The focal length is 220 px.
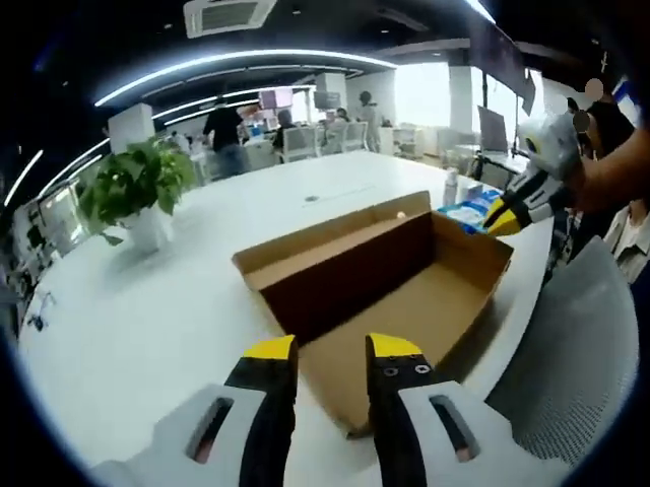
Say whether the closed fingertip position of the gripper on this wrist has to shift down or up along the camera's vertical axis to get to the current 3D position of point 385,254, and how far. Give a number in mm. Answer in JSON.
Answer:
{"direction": "up", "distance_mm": 34}

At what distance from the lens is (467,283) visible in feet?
0.959

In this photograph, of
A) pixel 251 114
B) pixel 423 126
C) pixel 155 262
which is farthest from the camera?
pixel 251 114

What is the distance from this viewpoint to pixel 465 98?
331.4cm

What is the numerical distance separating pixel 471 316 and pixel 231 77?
6.341 metres

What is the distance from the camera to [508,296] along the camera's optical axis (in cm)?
25.7

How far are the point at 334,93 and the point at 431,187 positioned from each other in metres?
3.617

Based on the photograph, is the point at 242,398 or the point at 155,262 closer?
the point at 242,398

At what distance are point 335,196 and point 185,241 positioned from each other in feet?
1.467

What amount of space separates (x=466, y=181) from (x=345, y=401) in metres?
0.916

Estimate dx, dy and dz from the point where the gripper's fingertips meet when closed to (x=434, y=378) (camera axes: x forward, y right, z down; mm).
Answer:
(-59, 43, 4)

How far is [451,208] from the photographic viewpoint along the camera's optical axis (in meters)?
0.449

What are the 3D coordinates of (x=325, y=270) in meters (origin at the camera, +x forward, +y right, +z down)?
(0.238, -0.008, 0.032)

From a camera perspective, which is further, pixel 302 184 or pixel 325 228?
pixel 302 184

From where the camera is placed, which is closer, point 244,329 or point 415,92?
point 244,329

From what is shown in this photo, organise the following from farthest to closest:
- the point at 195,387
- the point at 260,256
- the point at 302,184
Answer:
the point at 302,184
the point at 260,256
the point at 195,387

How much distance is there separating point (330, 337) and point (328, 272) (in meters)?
0.081

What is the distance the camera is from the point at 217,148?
7.554 ft

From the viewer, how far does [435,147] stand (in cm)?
436.2

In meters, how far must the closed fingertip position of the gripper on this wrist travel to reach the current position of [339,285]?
0.136

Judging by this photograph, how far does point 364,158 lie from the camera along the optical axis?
1.093m

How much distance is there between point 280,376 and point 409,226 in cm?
27.6

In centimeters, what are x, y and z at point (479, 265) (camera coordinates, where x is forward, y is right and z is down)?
(27.2, 22.6, 3.6)

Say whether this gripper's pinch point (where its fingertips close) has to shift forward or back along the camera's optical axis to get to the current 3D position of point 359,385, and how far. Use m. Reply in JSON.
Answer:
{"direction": "forward", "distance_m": 0.062}

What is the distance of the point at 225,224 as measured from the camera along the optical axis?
0.523m

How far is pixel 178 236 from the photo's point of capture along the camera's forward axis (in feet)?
1.601

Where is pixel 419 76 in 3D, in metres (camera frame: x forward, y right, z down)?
(3.855, 2.183, -4.149)
